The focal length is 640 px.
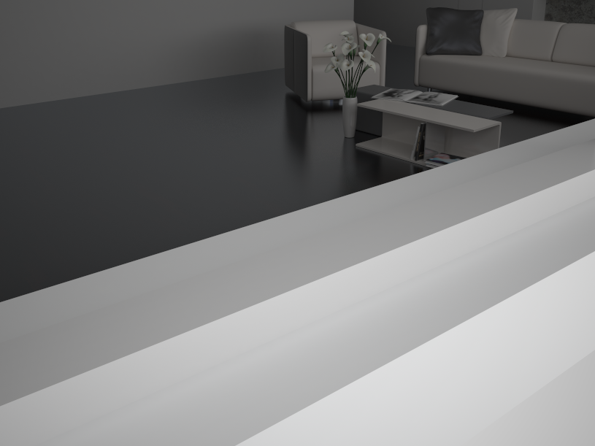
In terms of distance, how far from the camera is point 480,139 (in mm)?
4184

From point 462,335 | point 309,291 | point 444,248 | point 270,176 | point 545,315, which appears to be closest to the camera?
point 309,291

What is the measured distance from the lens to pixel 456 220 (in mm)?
1038

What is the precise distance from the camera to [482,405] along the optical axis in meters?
1.93

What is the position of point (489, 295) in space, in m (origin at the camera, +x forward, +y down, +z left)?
(0.94, 0.10, -0.27)

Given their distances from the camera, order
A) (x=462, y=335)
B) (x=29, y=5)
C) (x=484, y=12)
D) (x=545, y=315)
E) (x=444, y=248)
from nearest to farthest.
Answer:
(x=444, y=248) < (x=462, y=335) < (x=545, y=315) < (x=29, y=5) < (x=484, y=12)

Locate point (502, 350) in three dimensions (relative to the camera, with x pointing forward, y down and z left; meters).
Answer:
(1.92, 0.36, -0.59)

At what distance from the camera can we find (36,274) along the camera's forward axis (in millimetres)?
2850

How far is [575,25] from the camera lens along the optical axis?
5707mm

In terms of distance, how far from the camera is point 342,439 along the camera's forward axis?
155 centimetres

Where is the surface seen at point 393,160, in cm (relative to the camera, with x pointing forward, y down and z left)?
(433, -42, -64)

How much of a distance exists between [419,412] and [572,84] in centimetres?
427

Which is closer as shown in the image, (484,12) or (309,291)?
(309,291)

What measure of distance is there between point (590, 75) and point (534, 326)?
381 cm

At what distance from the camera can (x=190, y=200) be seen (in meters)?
3.67

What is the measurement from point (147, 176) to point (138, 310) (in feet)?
11.1

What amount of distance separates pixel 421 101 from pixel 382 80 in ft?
4.62

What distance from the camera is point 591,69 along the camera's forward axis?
5.39 m

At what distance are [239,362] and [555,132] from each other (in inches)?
50.5

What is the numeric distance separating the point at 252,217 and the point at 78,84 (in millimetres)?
3672

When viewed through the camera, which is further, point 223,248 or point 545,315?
point 545,315

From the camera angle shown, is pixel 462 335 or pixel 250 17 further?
pixel 250 17

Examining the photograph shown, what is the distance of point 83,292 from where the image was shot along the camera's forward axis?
3.11 ft
